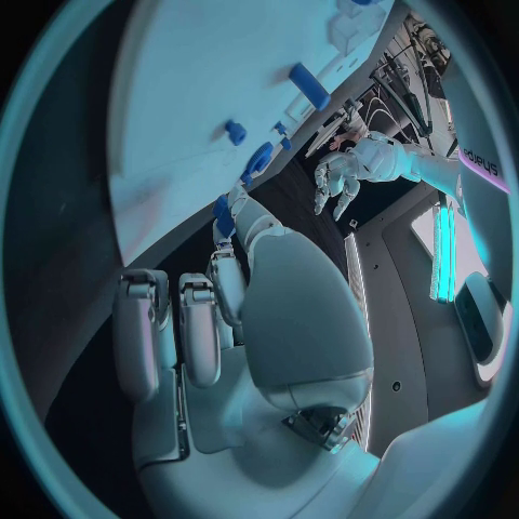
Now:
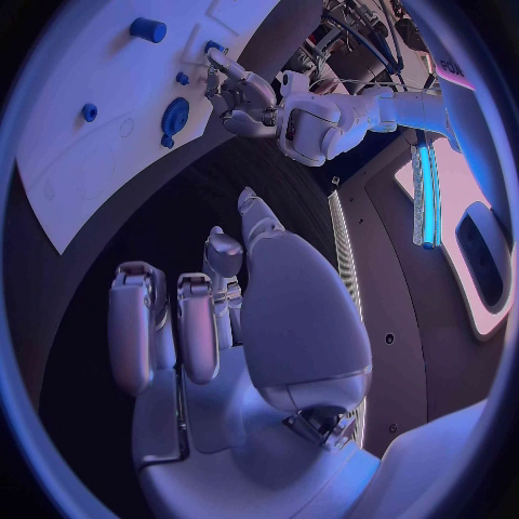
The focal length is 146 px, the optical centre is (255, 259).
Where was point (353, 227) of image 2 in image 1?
[367, 273]
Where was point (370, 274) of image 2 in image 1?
[381, 321]
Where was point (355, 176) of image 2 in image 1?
[372, 221]
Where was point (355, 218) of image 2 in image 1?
[370, 264]
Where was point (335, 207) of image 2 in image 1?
[351, 249]
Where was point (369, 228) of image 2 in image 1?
[383, 275]
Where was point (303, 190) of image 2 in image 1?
[323, 231]
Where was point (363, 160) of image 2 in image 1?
[382, 206]
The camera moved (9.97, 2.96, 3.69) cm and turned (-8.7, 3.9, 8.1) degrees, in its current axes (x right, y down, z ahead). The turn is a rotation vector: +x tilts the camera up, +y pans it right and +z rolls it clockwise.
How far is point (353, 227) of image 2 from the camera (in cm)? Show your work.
Match in image 1: (367, 273)
Lens distortion: too large to triangulate
Estimated depth: about 186.7 cm
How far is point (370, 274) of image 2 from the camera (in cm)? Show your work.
Match in image 1: (381, 321)
Lens distortion: too large to triangulate
Estimated depth: about 136.8 cm
